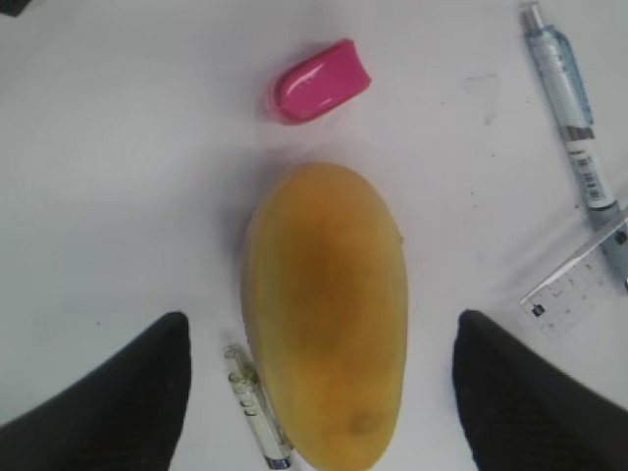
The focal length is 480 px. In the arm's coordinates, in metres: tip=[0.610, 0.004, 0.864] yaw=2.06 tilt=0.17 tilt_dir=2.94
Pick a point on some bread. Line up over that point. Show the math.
Bread: at (329, 314)
Going straight down, the gripper lands at: (311, 296)
Gap right in the picture ≈ 0.005 m
Gap up in the picture ≈ -0.006 m
Picture right, in the arm's axes = (cos(yaw), sin(yaw)) = (cos(2.06), sin(2.06)) = (-0.470, 0.883)
Picture up, in the arm's axes = (-sin(yaw), cos(yaw)) = (-0.883, -0.470)
Move = gap right × picture right + gap up × picture up = 0.005 × (-0.470, 0.883) + (-0.006) × (-0.883, -0.470) = (0.003, 0.007) m
New position = tip + move = (0.610, 0.004) + (0.003, 0.007) = (0.613, 0.011) m
Distance to move = √(0.003² + 0.007²) = 0.008 m
Already lined up (within 0.02 m)? 0.008 < 0.02, so yes
